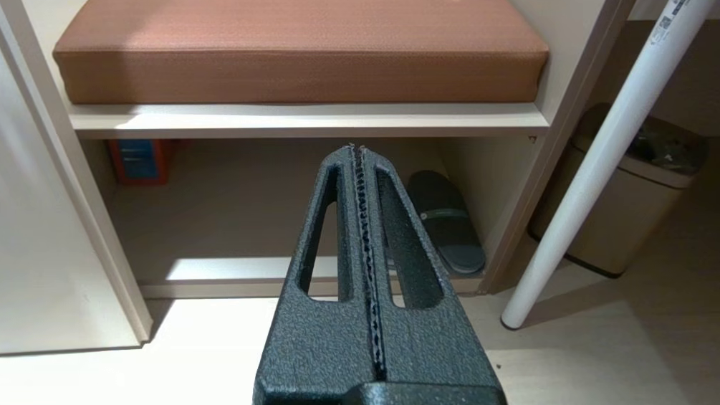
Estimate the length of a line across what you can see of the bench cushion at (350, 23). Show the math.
Actual size: about 66.9 cm
Edges: (69, 24), (526, 23)
Size in the image = sqrt((526 - 69)^2 + (24 - 23)^2) = 457 px
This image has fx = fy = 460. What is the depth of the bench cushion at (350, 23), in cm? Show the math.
Depth = focal length * actual size / size in the image = 460 * 66.9 / 457 = 67.3 cm
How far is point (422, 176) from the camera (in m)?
1.04
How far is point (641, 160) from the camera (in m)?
0.81
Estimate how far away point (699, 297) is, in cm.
94.4
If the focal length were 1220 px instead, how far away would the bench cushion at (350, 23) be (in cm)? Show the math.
Depth = focal length * actual size / size in the image = 1220 * 66.9 / 457 = 178.6 cm
